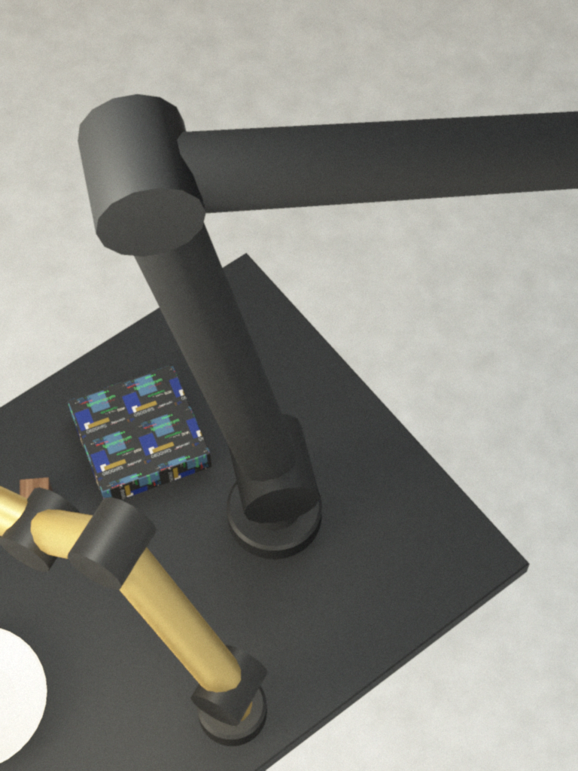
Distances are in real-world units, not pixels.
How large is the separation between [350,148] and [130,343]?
798 millimetres

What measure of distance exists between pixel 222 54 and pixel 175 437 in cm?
165.5

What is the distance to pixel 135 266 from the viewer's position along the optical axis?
3.003 m

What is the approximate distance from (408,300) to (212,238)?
425mm

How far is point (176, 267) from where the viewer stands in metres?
1.255

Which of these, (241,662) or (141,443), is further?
(141,443)

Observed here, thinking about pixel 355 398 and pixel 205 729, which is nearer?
pixel 205 729

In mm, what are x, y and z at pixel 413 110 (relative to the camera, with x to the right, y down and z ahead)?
(270, -596, 3201)

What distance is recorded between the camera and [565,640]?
2.608 meters

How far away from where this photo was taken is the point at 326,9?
3.347m

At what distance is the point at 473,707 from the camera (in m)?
2.549

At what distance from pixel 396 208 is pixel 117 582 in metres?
1.812

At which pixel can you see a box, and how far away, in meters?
(139, 434), 1.835 meters

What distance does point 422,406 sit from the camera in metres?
2.841

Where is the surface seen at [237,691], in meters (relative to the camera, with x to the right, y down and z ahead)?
(-0.055, 0.327, 1.582)

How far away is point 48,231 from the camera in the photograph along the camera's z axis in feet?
9.998

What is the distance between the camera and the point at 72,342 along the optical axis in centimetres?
291.6
